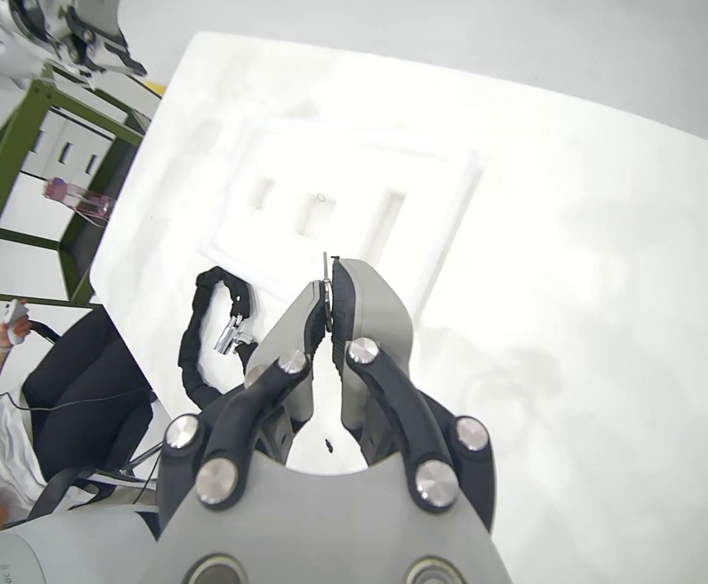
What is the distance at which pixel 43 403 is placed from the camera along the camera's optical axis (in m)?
0.685

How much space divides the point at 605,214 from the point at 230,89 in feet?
1.737

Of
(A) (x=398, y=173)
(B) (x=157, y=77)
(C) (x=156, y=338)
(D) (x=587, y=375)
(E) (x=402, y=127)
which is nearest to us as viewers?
(D) (x=587, y=375)

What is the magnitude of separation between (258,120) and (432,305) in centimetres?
32.7

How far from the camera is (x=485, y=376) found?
0.856ft

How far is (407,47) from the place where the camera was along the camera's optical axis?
101.2 cm

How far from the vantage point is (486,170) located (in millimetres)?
271

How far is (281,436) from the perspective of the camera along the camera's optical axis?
0.266 ft

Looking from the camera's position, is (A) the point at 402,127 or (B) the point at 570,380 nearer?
(B) the point at 570,380

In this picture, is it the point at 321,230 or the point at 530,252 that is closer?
the point at 530,252

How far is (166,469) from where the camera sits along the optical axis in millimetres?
63

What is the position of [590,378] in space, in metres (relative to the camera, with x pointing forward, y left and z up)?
(0.227, -0.185, -0.068)

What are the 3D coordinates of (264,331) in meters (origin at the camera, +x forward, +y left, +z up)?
(0.376, 0.119, -0.052)

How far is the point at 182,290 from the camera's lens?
45.9 cm

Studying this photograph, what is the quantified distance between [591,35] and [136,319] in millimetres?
1379

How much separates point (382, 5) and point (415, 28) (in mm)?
228

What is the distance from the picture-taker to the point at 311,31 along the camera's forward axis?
1225mm

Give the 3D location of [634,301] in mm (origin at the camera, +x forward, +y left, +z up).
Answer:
(218, -214, -8)

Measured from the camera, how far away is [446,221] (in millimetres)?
250

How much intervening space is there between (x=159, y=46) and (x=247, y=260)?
2612mm

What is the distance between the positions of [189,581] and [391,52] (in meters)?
1.383

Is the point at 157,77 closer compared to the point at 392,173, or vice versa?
the point at 392,173

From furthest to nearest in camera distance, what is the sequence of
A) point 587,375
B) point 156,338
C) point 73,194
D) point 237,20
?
1. point 237,20
2. point 73,194
3. point 156,338
4. point 587,375
